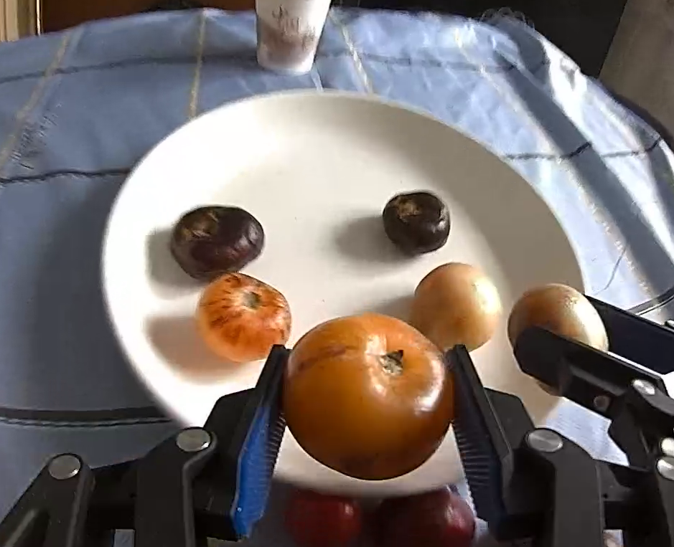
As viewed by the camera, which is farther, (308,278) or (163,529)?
(308,278)

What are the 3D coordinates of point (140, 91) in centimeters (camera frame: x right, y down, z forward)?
(-17.0, -15.2, 32.7)

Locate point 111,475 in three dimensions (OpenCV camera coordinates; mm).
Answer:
(-47, 42, 75)

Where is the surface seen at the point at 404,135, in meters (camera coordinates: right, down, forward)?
(0.047, -0.097, 0.297)

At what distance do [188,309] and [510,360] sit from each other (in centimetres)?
16.4

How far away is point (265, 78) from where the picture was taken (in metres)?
0.364

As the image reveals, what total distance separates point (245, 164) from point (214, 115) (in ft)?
0.124

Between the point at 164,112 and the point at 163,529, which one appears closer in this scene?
the point at 163,529

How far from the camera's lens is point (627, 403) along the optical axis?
102mm

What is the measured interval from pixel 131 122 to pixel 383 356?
11.50 inches

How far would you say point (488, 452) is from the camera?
7.8 centimetres

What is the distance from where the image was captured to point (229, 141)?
26.2 centimetres

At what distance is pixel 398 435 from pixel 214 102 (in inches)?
12.37

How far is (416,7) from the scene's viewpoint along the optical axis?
41.35 inches

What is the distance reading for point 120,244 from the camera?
0.633 feet

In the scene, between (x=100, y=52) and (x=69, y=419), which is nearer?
(x=69, y=419)

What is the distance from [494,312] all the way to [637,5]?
5.402 feet

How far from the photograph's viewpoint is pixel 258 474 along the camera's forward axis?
0.084m

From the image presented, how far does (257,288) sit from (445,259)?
12.2cm

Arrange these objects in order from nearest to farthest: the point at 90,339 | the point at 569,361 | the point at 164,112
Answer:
the point at 569,361, the point at 90,339, the point at 164,112

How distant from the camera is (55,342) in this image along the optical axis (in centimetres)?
19.0

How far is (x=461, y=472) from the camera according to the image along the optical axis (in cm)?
15.1

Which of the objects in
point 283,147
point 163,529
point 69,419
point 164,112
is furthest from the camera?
point 164,112
